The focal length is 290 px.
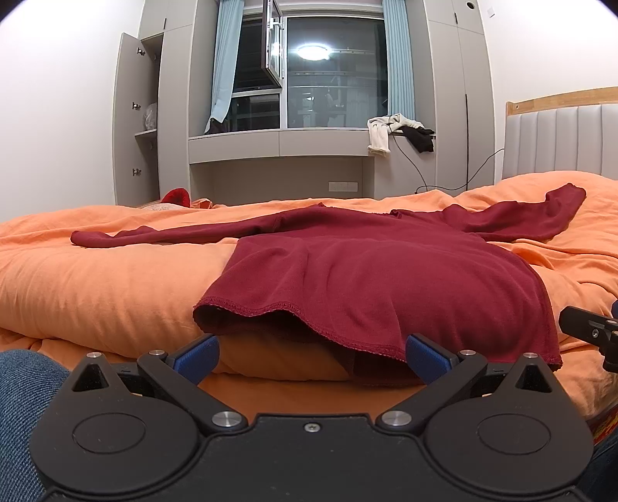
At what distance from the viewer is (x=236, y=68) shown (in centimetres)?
219.4

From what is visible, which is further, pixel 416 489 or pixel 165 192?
pixel 165 192

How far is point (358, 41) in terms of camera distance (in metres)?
2.28

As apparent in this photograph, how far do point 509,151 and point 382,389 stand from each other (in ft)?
5.83

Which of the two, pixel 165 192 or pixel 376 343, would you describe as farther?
pixel 165 192

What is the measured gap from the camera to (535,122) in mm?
1091

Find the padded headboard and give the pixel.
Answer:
[556, 143]

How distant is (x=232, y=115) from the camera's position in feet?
8.03

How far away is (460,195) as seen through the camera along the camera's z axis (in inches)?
33.75

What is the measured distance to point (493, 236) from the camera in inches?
19.27

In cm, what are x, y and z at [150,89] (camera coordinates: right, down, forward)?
(-144.5, -156.6, 190.1)

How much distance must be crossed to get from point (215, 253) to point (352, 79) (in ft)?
9.41

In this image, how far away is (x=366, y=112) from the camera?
101.45 inches

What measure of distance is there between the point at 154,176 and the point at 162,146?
0.46 m

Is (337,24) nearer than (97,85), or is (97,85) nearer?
(97,85)

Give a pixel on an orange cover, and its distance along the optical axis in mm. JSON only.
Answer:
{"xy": [97, 286], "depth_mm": 246}

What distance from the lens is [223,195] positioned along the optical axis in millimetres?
2481

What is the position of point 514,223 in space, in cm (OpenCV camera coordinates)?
(44.3, -9.9, 53.7)

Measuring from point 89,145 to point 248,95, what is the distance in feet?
5.01
